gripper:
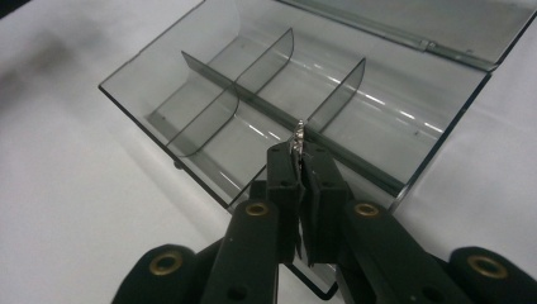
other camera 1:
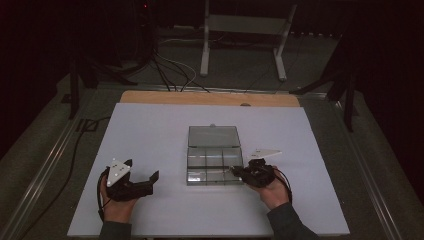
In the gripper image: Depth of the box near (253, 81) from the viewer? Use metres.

0.208 metres

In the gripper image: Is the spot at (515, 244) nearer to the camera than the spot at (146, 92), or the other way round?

the spot at (515, 244)

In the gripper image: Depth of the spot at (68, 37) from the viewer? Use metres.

0.304 metres

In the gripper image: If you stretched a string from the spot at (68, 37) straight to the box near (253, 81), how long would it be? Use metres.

0.243 metres

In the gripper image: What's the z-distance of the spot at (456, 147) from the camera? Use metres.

0.154 metres

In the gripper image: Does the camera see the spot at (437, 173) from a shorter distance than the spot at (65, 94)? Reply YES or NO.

YES

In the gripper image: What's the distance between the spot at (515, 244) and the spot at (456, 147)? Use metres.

0.054 metres

